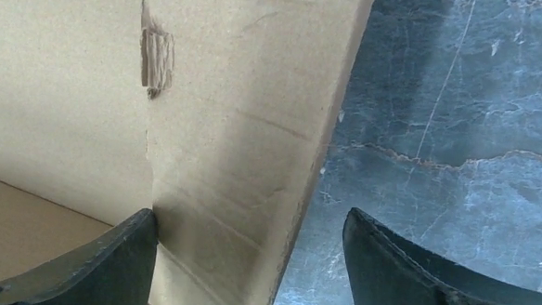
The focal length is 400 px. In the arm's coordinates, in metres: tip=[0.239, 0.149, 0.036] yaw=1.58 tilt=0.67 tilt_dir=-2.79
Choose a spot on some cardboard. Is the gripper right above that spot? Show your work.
Cardboard: at (101, 81)
Spot straight below the gripper: (249, 215)
Error right in the picture ≈ -0.077 m
Error up in the picture ≈ 0.048 m
Picture right, in the arm's axes = (cos(yaw), sin(yaw)) = (cos(1.58), sin(1.58)) = (-0.009, 1.000)
Picture up, in the arm's axes = (-sin(yaw), cos(yaw)) = (-1.000, -0.009)
Move = error right * picture right + error up * picture up = -0.077 * (-0.009, 1.000) + 0.048 * (-1.000, -0.009) = (-0.047, -0.077) m
Goal = tip + move = (0.239, 0.149) + (-0.047, -0.077) = (0.192, 0.072) m
Distance to move = sqrt((-0.047)^2 + (-0.077)^2) = 0.090 m
Lined up (within 0.02 m)? 0.090 >= 0.02, so no
